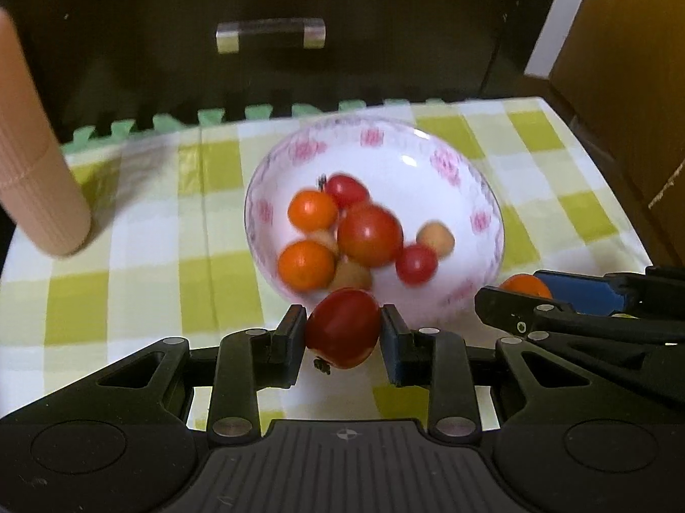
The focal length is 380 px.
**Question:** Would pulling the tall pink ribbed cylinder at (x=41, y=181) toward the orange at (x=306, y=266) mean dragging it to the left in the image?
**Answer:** no

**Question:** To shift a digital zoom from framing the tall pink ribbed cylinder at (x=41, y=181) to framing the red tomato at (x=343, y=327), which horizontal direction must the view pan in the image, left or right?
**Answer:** right

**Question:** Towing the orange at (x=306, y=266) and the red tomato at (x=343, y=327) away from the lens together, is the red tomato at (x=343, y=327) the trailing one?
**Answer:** yes

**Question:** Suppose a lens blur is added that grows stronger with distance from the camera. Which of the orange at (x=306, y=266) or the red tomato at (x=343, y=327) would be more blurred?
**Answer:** the orange

